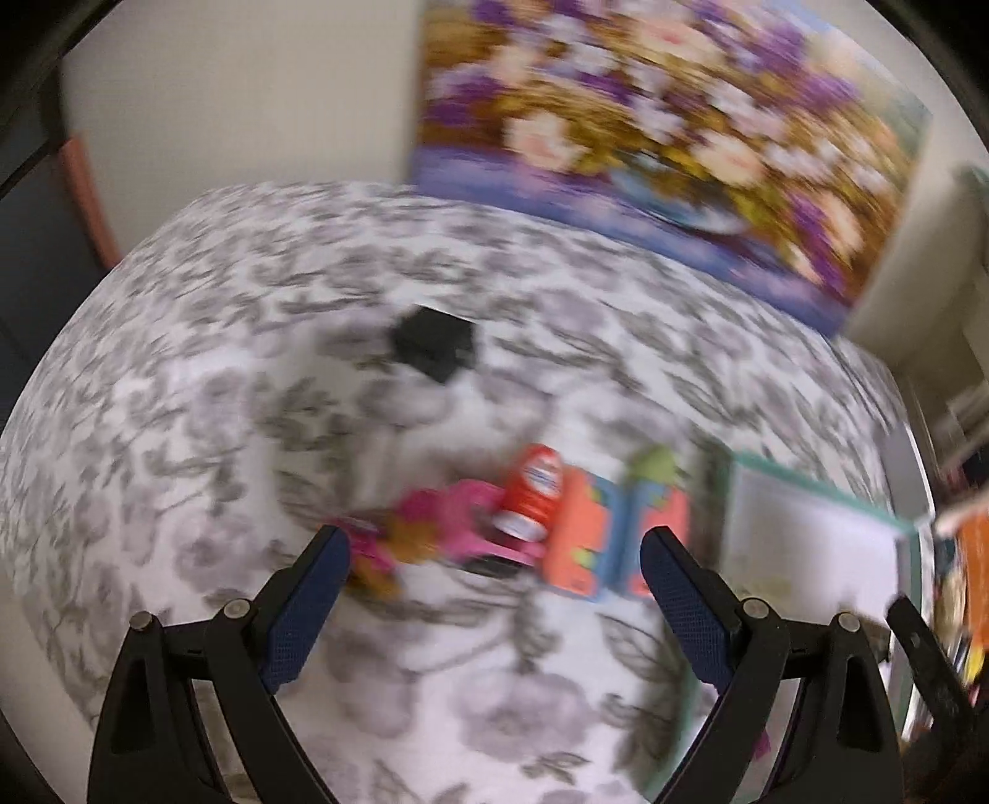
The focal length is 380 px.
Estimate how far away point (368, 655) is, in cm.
16.9
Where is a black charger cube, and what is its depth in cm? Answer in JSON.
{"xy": [434, 341], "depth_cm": 24.6}
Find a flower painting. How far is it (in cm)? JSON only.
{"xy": [691, 149], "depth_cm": 27.8}
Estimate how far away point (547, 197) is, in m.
0.377
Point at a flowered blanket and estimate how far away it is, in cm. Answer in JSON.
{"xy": [224, 400], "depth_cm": 24.2}
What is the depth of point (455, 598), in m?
0.191
